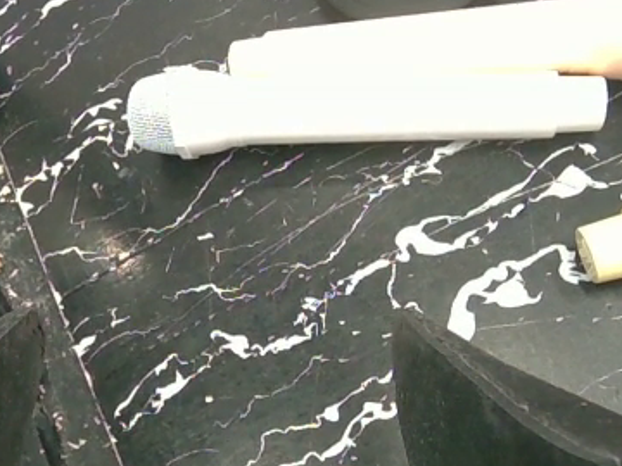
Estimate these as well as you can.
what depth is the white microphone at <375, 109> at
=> 34.0 cm
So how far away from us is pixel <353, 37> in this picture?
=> 35.8 cm
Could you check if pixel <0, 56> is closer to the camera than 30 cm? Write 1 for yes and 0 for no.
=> 0
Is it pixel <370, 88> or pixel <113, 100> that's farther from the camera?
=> pixel <113, 100>
